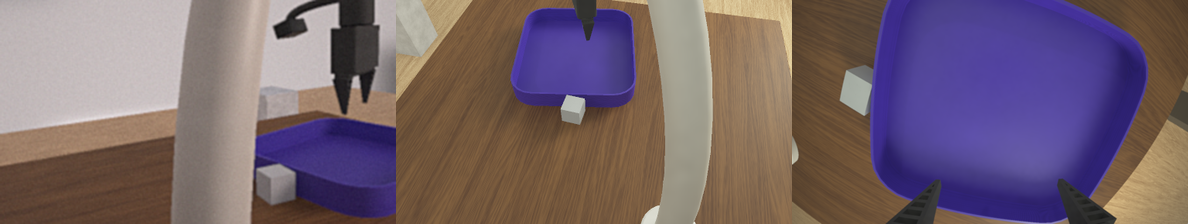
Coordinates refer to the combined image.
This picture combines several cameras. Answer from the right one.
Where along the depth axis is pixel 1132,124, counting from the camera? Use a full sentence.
Along the camera's viewing axis, pixel 1132,124 is 23.0 centimeters out.
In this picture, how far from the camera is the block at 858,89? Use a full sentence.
Measured from the camera, the block at 858,89 is 17.3 centimeters away.
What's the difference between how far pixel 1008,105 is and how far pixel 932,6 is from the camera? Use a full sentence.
Relative to the camera, pixel 1008,105 is deeper than pixel 932,6 by 3.8 centimeters.
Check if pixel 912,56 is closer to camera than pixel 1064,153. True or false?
true
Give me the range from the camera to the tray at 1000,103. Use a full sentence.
The camera sees the tray at 1000,103 at a depth of 21.5 centimeters.
